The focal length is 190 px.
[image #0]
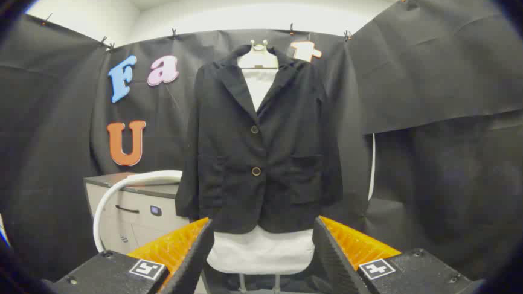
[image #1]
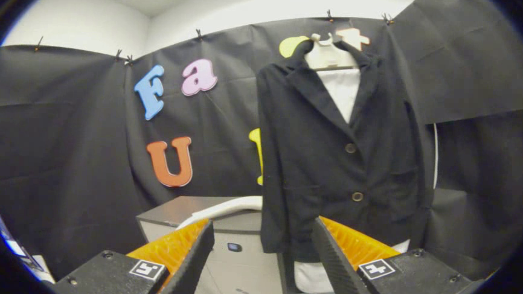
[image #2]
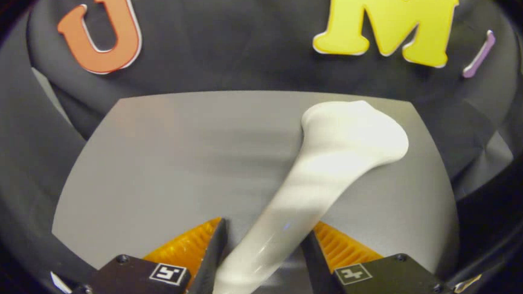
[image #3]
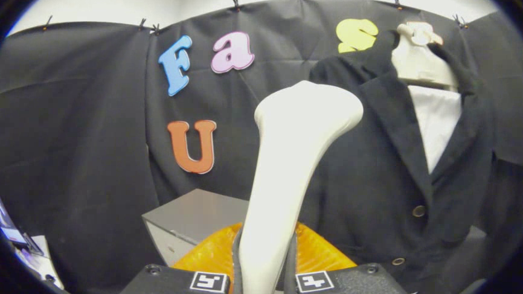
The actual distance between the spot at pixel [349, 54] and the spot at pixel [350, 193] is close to 26.8 cm.
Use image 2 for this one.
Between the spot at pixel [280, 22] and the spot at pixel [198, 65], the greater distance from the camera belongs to the spot at pixel [198, 65].
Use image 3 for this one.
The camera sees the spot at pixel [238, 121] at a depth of 81.3 cm.
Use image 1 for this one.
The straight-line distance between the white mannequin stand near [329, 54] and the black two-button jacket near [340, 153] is 30.9 cm.
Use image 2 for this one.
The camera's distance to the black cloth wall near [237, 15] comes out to 27.5 cm.
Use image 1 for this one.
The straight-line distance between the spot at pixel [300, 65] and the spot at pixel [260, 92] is 13.5 cm.
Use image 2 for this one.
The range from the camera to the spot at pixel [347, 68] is 37.5 cm.
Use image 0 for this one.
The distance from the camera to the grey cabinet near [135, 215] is 52.9 cm.
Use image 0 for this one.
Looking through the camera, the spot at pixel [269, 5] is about 111.6 cm away.
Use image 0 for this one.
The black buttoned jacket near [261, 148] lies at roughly 51.4 cm from the camera.
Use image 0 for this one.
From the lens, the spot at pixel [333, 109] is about 100.0 cm away.
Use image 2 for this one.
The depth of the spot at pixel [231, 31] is 30.7 cm.
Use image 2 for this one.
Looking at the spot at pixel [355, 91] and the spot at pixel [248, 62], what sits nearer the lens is the spot at pixel [248, 62].
